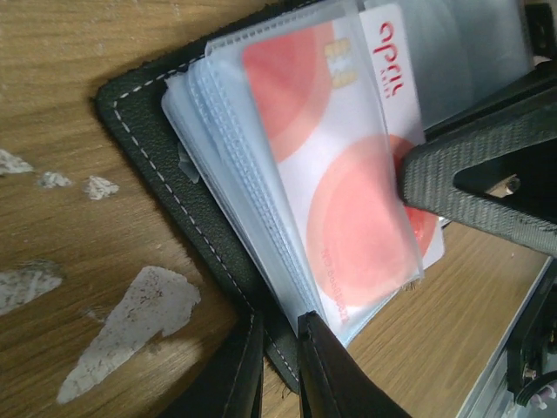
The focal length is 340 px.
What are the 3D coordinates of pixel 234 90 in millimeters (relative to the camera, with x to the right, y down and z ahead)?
(-9, -26, 74)

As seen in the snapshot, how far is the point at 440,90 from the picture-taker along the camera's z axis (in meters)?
0.121

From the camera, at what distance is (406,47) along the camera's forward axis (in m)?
0.101

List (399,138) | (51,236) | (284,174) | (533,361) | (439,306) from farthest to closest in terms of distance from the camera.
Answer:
(533,361) → (439,306) → (399,138) → (284,174) → (51,236)

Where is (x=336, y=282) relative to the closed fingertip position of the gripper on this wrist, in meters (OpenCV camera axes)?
(0.016, -0.014, 0.004)

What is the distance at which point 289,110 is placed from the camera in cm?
8.3

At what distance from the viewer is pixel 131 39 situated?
7.0 centimetres

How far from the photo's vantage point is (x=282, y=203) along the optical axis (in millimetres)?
85

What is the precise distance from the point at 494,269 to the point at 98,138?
0.267 metres

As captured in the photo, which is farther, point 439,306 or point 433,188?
point 439,306

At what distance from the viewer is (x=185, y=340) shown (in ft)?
0.277

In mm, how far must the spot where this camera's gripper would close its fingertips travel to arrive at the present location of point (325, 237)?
30

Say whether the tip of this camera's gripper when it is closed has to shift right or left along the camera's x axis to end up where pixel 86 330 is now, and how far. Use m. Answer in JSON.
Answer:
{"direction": "left", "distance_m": 0.040}

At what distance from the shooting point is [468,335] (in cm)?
22.0

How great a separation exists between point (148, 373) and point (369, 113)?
0.289 ft

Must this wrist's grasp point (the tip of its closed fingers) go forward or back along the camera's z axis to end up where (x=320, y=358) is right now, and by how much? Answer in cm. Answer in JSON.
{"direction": "back", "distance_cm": 2.9}

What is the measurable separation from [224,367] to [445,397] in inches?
7.73

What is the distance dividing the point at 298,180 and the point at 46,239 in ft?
0.183

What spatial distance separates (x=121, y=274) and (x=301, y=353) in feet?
0.139

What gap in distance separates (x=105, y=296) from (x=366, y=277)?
0.239ft

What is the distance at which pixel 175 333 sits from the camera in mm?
82

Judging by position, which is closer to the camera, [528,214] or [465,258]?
[528,214]

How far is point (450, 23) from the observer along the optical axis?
0.397 ft

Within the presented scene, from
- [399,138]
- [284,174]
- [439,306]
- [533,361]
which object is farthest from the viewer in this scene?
[533,361]

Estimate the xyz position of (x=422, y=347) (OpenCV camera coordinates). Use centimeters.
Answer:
(7.5, 7.0, 17.5)

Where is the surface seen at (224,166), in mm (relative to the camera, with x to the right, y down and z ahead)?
(-12, -10, 77)
